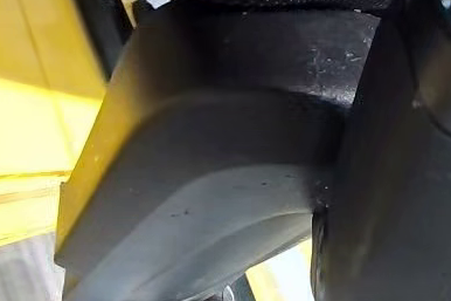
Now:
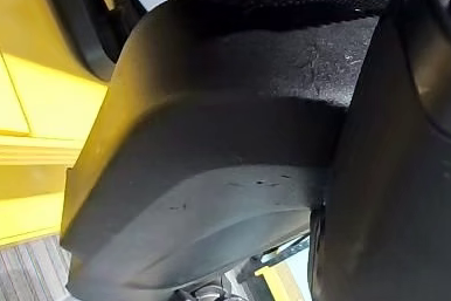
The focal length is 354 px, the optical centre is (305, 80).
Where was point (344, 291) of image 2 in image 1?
on the gripper
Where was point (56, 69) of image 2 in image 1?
[91, 96]
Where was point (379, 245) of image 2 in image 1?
on the gripper
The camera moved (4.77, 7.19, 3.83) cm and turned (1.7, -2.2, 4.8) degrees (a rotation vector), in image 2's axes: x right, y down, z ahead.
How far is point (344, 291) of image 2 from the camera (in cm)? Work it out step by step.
Same point in image 1: it moves with the camera, so can't triangulate
Estimated depth ≈ 9.1 cm
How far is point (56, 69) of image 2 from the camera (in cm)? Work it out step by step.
Same point in image 1: (91, 96)
Lens distortion: small
Without the rotation = (91, 96) rotated by (-1.7, 2.2, -4.8) degrees = (111, 123)
Parallax in x = 111 - 56 = 55 px
Pixels from centre = 111 - 305 = -194 px
Depth = (focal length × move right - pixels from centre × move ahead) / parallax = (354 × 4.77 - (-194) × 3.83) / 55 = (1688.58 - (-743.02)) / 55 = 2431.6 / 55 = 44.2 cm
